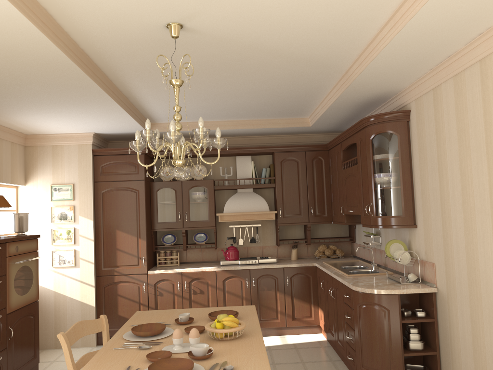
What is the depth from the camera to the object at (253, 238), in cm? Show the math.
Edge pixels: (252, 228), (255, 243)
True span parallel to the image plane ≈ 20.1 cm
Apparent span = √((255 - 252)² + (243 - 228)²) = 15 px
Focal length ≈ 430 px
Depth = focal length × true span / apparent span = 430 × 20.1 / 15 = 576.2 cm
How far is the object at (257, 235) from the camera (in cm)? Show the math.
Edge pixels: (256, 226), (257, 243)
True span parallel to the image plane ≈ 22.0 cm
Apparent span = √((257 - 256)² + (243 - 226)²) = 17 px
Depth = focal length × true span / apparent span = 430 × 22.0 / 17 = 556.5 cm
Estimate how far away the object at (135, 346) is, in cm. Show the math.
Edge pixels: (114, 347), (151, 347)
True span parallel to the image plane ≈ 20.4 cm
Apparent span = 151 - 114 = 37 px
Depth = focal length × true span / apparent span = 430 × 20.4 / 37 = 237.1 cm
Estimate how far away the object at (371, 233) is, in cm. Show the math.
Edge pixels: (363, 231), (379, 235)
True span parallel to the image plane ≈ 17.7 cm
Apparent span = √((379 - 363)² + (235 - 231)²) = 16 px
Depth = focal length × true span / apparent span = 430 × 17.7 / 16 = 475.7 cm
